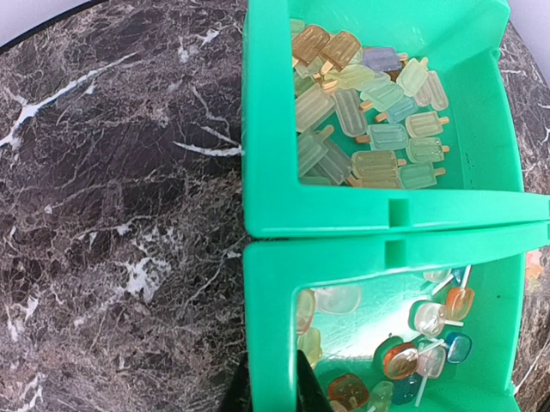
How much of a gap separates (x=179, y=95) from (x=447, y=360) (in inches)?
10.25

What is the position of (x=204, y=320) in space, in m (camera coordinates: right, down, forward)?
(-0.042, 0.074, 0.181)

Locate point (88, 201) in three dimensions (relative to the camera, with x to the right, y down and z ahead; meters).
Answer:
(-0.122, -0.004, 0.176)

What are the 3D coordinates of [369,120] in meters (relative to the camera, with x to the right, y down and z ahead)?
(0.056, -0.048, 0.151)

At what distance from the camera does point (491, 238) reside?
7.6 cm

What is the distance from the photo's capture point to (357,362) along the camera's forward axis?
14.1 centimetres

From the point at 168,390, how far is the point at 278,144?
0.189 metres

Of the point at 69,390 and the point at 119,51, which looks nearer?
the point at 69,390

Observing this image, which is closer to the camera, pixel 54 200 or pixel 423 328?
pixel 423 328

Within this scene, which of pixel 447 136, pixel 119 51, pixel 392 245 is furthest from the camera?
pixel 119 51

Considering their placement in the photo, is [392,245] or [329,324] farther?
[329,324]

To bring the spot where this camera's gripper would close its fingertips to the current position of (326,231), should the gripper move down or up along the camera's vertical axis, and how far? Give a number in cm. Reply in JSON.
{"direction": "up", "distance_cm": 4.9}

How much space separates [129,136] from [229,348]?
162mm

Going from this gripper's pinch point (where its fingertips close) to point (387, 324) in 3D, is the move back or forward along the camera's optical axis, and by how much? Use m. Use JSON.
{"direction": "forward", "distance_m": 0.054}

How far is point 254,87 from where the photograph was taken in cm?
6.1

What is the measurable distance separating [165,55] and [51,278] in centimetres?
18.7

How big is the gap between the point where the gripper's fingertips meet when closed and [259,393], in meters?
0.037

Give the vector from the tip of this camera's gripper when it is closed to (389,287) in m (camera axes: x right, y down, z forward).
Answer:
(0.063, -0.010, 0.054)

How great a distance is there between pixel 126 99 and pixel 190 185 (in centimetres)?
8.3

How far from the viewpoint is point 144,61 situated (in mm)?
197

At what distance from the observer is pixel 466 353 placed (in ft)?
0.479

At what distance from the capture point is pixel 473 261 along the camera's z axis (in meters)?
0.073

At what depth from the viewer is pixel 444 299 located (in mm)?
153

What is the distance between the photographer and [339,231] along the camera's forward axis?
62 millimetres

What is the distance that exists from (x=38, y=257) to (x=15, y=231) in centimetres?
2.9

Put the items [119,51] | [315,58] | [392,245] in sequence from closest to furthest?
[392,245] → [315,58] → [119,51]

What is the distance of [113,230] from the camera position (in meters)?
0.177
